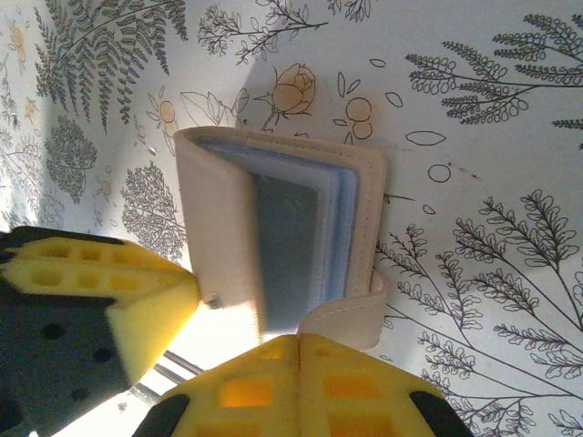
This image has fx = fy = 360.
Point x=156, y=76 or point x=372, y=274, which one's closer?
point x=372, y=274
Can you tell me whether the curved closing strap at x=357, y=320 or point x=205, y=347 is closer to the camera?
the curved closing strap at x=357, y=320
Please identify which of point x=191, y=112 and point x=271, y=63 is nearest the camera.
point x=271, y=63
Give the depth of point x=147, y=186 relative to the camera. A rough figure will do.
19 centimetres
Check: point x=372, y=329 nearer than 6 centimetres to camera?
no
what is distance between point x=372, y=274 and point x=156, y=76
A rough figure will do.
13 centimetres
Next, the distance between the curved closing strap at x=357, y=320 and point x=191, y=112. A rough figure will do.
11 centimetres
